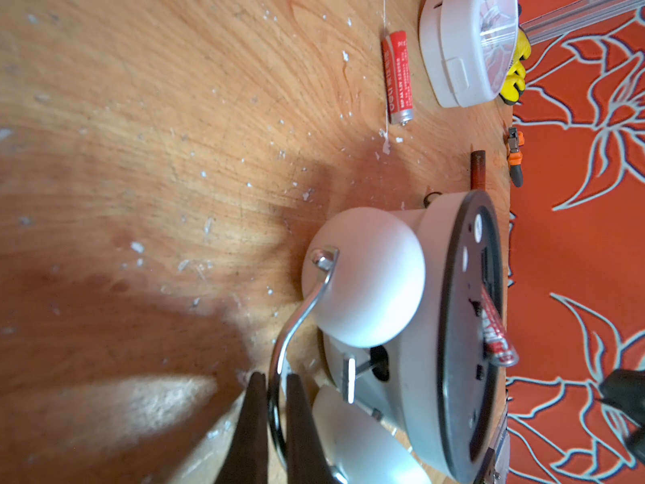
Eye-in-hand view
Listing them right to left as the camera sees them, which should I name first, the thin metal handle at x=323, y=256 or the small brown cylinder at x=479, y=155? Answer in JSON. -> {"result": "the small brown cylinder"}
Which would a vertical shutter slit moving right-to-left across the frame expose first, the thin metal handle or the small brown cylinder at x=479, y=155? Answer in JSON. -> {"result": "the small brown cylinder"}
Does the thin metal handle fall short of being as close to the camera as the red battery at x=396, y=42? Answer in JSON. -> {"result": "no"}
Pulled directly away from the camera, would the small brown cylinder at x=479, y=155 lead the way ahead of the thin metal handle? Answer in JSON. -> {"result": "yes"}
When a scanner sweeps this picture from top to bottom, does it reach the thin metal handle earlier than the red battery at x=396, y=42? Answer in JSON. -> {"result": "no"}
